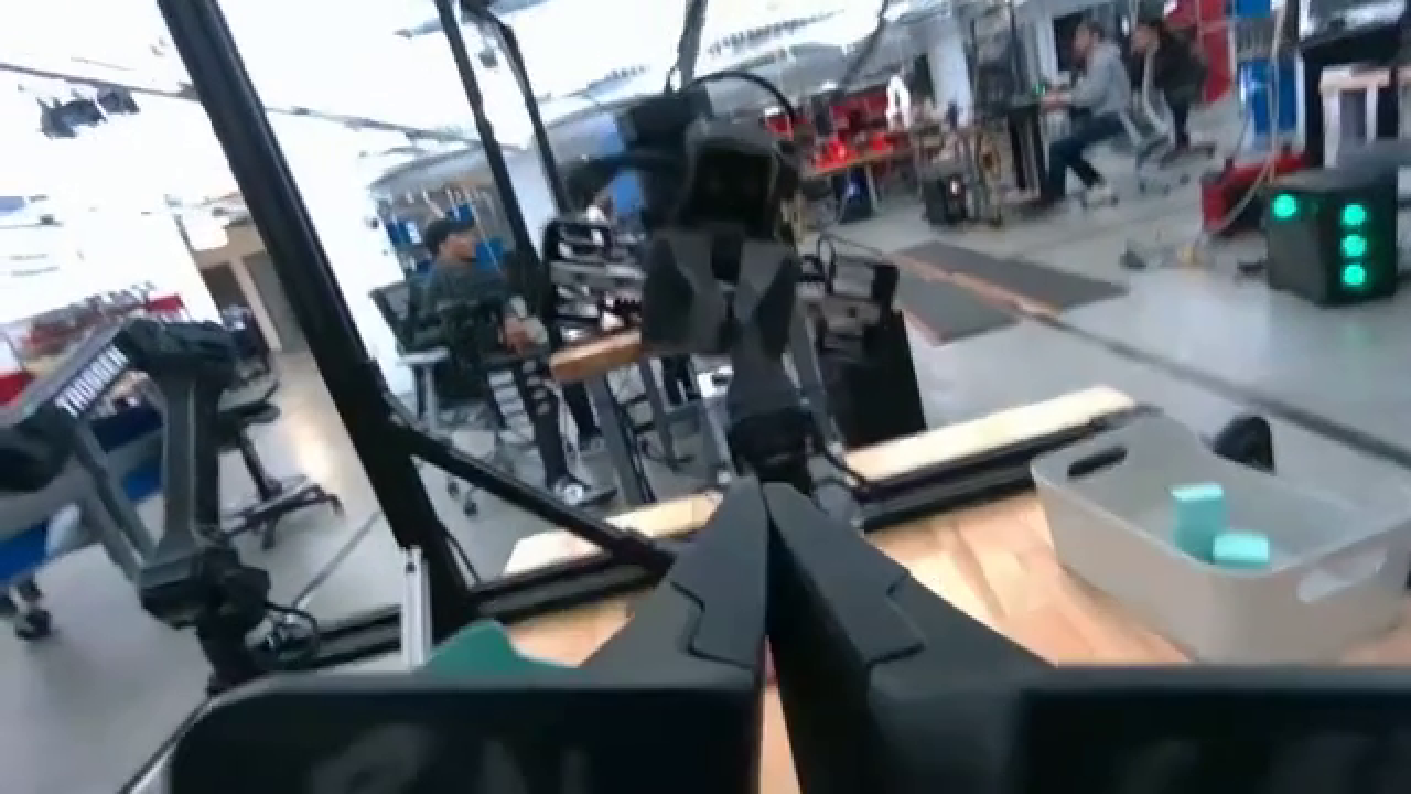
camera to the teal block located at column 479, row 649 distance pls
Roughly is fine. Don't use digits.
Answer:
Five hundred seventy-eight millimetres.
